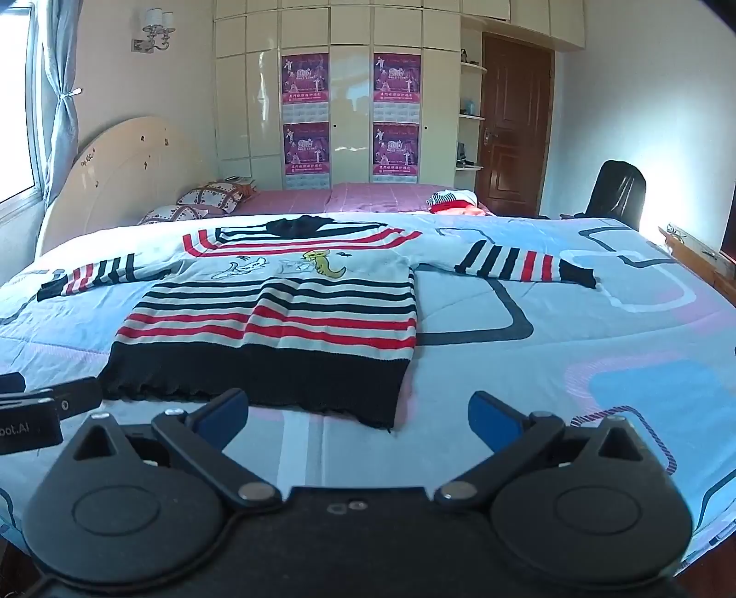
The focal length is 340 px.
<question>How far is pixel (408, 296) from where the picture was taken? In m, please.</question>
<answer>0.48 m</answer>
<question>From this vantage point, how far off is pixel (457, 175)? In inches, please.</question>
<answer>117 in</answer>
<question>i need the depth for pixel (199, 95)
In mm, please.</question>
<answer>2032 mm</answer>
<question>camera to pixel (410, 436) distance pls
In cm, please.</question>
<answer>29 cm</answer>
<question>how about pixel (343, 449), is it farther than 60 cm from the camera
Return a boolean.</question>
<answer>False</answer>
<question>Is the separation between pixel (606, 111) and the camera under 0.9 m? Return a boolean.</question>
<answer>False</answer>
